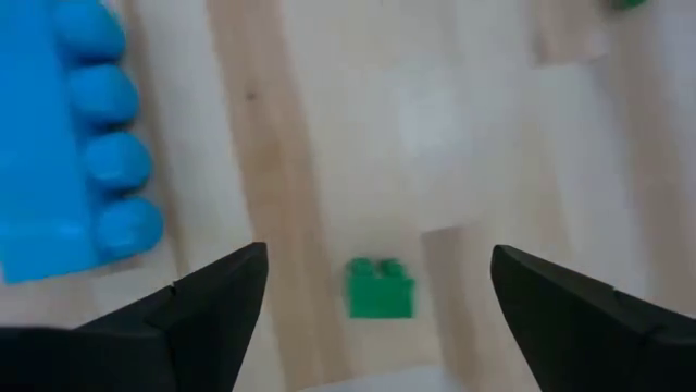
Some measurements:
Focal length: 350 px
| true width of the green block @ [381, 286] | 3 cm |
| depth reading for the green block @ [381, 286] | 17 cm |
